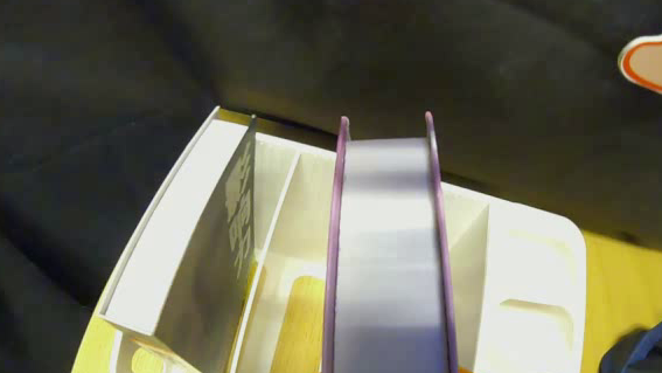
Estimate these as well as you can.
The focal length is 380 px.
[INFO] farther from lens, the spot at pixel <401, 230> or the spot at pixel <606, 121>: the spot at pixel <606, 121>
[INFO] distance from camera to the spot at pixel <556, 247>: 29.0 cm
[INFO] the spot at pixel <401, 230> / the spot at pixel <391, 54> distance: 26.6 cm
